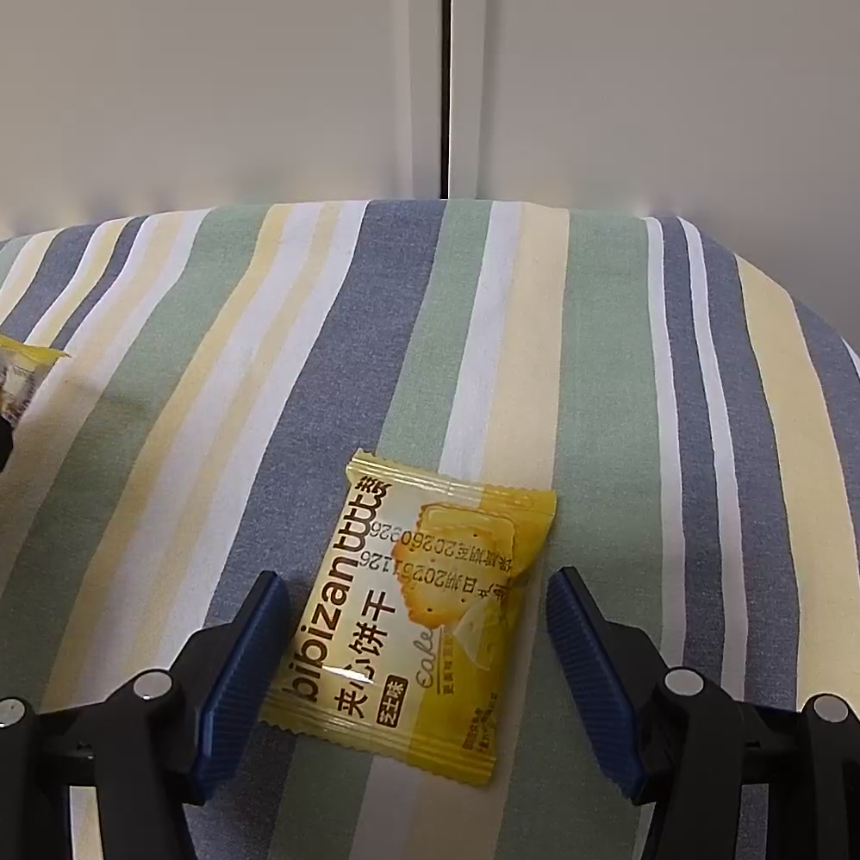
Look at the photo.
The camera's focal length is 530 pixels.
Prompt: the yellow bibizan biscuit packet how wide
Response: ~4.8 centimetres

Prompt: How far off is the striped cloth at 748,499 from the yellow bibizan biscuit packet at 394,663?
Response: ~11.0 centimetres

